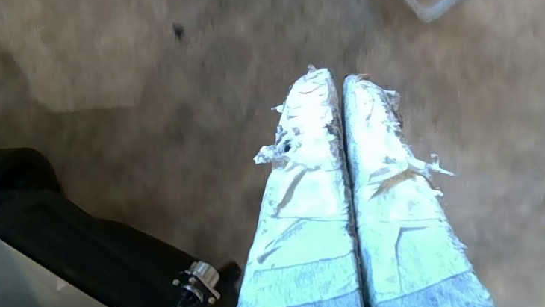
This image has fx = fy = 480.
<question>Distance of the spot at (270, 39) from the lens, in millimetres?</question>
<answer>511 mm</answer>
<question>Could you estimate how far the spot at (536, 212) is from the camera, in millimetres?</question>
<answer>542 mm</answer>
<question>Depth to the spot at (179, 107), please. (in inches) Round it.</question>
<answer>21 in</answer>
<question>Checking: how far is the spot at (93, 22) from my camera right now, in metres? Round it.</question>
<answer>0.52 m</answer>
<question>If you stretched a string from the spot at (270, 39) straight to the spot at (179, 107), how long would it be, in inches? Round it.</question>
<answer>5 in</answer>
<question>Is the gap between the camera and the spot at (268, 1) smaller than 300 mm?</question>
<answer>No</answer>
